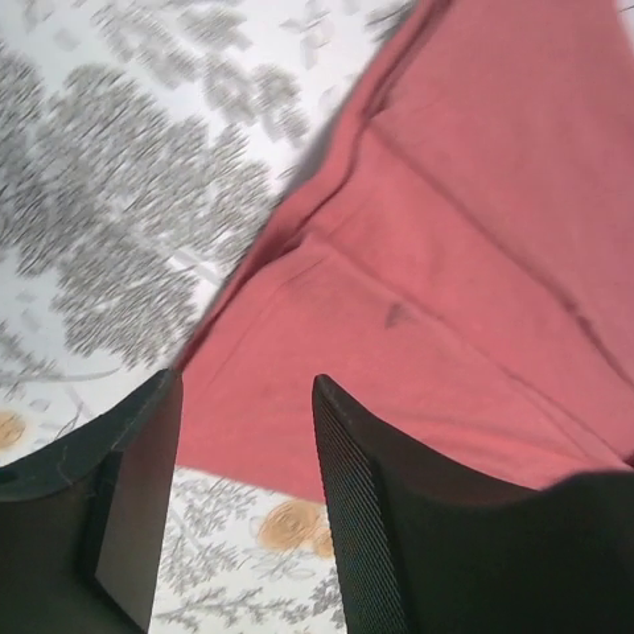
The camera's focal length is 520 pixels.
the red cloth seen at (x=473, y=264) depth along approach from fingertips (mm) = 110
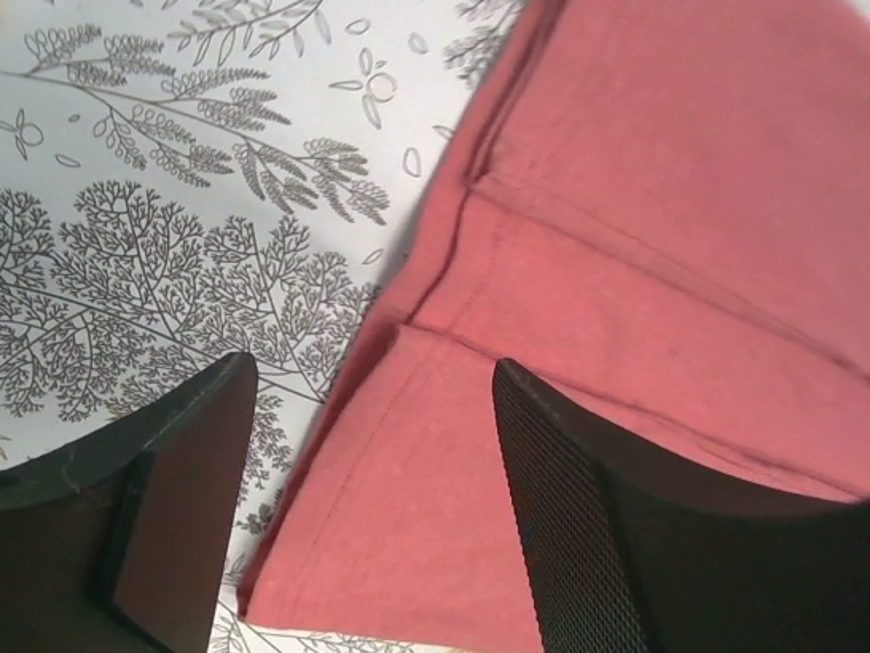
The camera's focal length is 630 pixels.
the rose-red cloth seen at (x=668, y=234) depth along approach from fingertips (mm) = 74
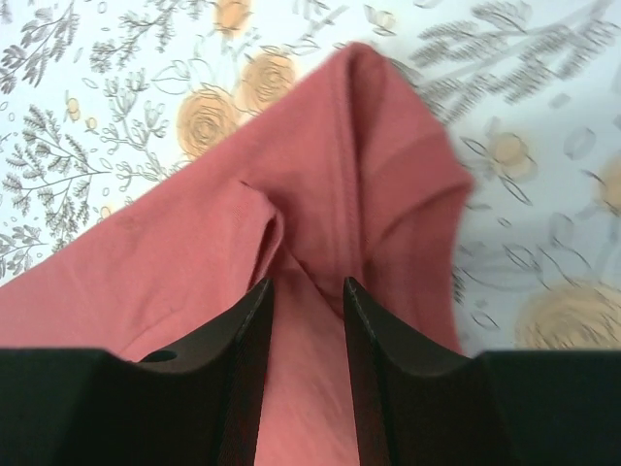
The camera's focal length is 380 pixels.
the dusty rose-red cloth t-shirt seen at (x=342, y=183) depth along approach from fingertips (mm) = 34
